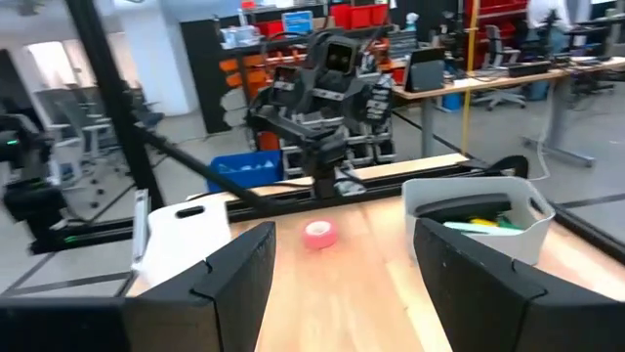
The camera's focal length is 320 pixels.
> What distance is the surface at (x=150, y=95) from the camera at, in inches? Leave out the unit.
190.8
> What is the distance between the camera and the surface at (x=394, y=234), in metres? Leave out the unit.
0.561
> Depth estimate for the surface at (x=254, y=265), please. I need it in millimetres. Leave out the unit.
79
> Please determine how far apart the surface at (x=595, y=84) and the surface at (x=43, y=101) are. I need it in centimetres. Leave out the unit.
684.3
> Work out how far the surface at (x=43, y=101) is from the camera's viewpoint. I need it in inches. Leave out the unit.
142.6
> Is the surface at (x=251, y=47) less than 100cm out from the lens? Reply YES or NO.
NO.
